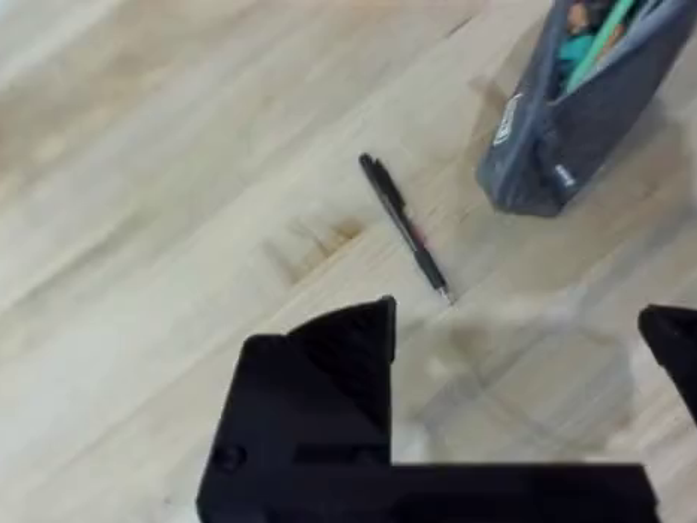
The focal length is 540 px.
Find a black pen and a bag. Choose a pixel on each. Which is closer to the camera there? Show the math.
Black pen: pixel (375, 171), depth: about 44.4 cm
Bag: pixel (567, 121), depth: about 35.5 cm
Compare the depths: 35.5 < 44.4
Answer: bag
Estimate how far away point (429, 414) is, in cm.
41.3
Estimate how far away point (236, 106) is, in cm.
46.6
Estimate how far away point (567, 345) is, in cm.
41.4
